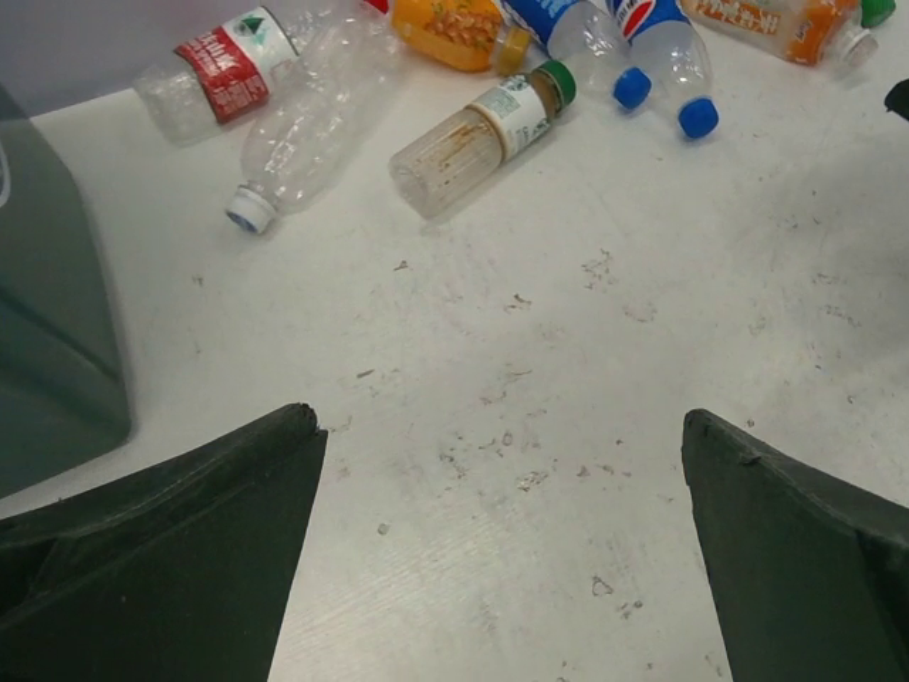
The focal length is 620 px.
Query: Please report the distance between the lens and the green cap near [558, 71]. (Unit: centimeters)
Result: roughly 50.4 cm
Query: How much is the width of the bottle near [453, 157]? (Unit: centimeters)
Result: roughly 5.0 cm
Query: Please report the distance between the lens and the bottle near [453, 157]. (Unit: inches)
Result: roughly 18.2 in
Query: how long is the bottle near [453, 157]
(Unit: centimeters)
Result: roughly 17.3 cm
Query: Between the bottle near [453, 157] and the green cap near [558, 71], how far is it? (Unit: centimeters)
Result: roughly 12.4 cm
